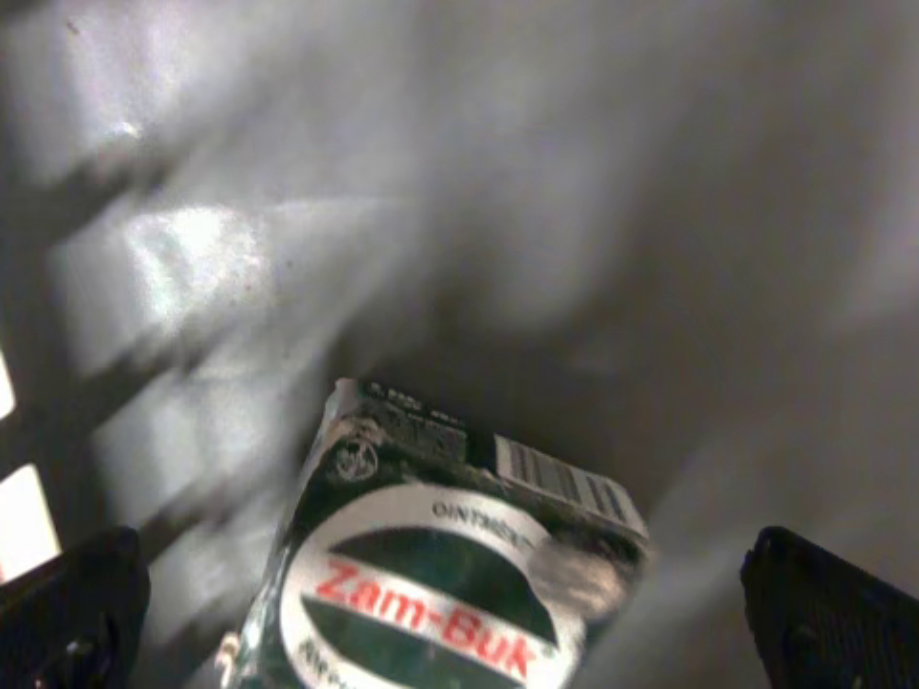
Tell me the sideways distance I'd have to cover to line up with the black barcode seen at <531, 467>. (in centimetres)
Maybe 1.9 centimetres to the right.
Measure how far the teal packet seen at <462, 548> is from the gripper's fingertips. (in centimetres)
Around 1.0 centimetres, I'd say.
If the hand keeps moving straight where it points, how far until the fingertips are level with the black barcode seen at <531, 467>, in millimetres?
Looks like 29 millimetres.
